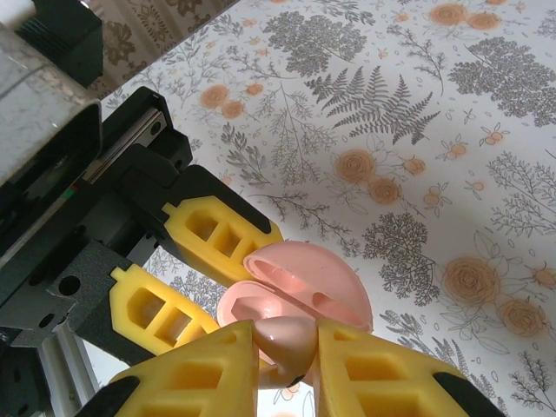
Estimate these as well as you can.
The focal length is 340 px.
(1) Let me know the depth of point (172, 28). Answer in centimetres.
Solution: around 58 centimetres
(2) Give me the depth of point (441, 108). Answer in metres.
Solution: around 0.35 metres
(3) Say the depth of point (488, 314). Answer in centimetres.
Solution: around 26 centimetres
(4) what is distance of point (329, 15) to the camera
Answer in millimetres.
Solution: around 462 millimetres
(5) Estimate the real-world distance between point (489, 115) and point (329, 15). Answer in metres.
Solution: around 0.26 metres
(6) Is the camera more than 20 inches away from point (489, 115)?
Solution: no
